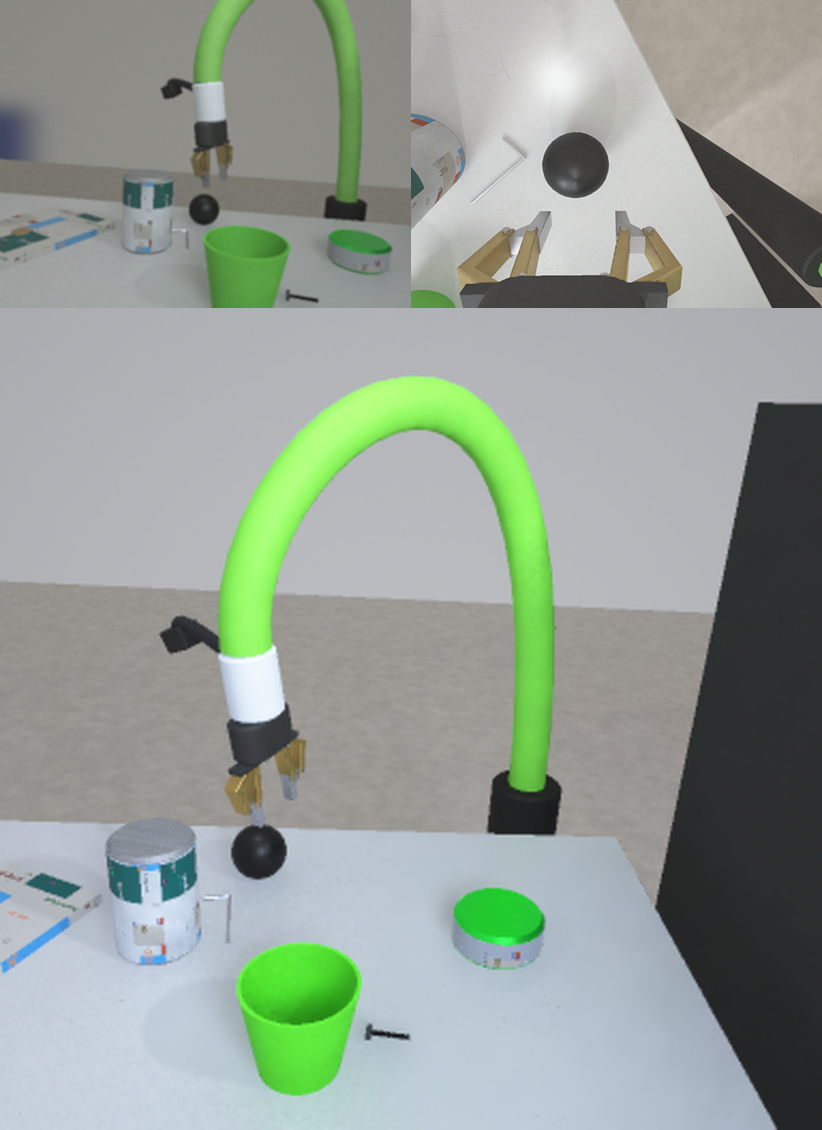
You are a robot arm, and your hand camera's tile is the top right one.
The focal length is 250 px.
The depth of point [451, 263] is 26.8 centimeters.
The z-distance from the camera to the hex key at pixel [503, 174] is 23.6 centimeters.
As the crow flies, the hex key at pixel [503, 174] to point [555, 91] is 9.3 centimeters.
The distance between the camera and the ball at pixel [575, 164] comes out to 18.7 centimeters.
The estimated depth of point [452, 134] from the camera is 21.3 centimeters.
